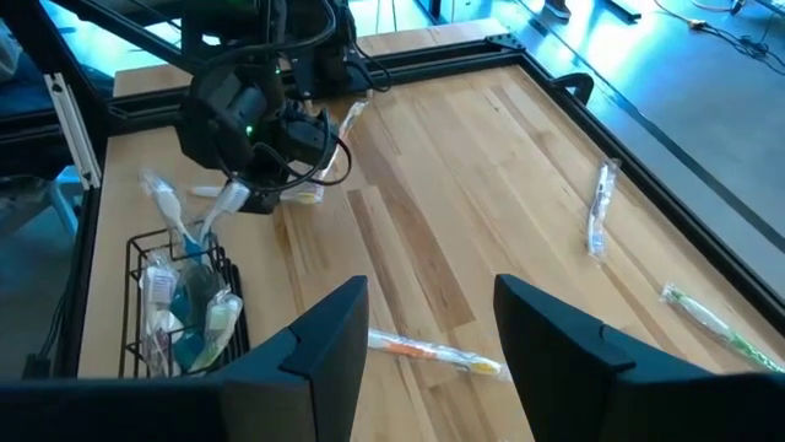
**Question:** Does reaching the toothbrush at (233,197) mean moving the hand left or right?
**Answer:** left

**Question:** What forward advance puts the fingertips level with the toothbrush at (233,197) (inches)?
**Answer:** 10.7

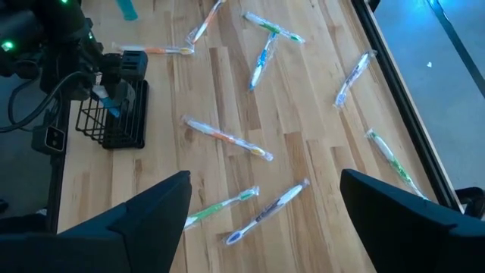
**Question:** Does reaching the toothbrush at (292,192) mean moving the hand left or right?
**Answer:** right

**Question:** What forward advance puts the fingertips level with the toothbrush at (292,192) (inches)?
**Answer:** 12.1

